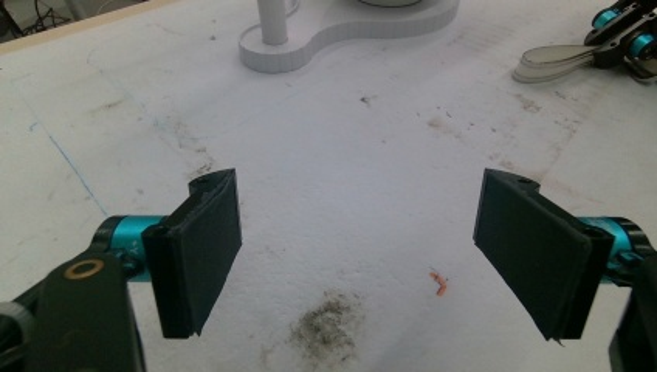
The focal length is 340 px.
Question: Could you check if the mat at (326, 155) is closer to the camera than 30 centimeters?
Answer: Yes.

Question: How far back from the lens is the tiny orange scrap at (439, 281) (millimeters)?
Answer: 151 millimeters.

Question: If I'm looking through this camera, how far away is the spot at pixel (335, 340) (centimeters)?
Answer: 13.3 centimeters.

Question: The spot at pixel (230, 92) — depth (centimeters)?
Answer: 24.3 centimeters.

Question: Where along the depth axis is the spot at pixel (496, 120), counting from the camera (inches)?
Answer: 9.0 inches.

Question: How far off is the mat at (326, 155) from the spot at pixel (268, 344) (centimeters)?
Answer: 10.9 centimeters.

